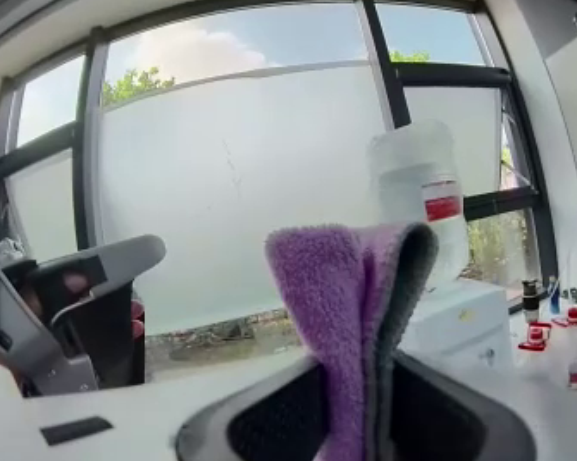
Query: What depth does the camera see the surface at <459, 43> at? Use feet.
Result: 4.1
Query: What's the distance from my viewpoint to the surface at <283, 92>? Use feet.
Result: 4.2
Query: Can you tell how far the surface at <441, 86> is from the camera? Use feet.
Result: 4.0
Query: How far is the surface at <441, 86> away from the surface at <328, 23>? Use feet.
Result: 2.5
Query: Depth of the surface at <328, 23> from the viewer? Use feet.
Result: 4.2
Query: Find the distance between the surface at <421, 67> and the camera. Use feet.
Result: 3.8
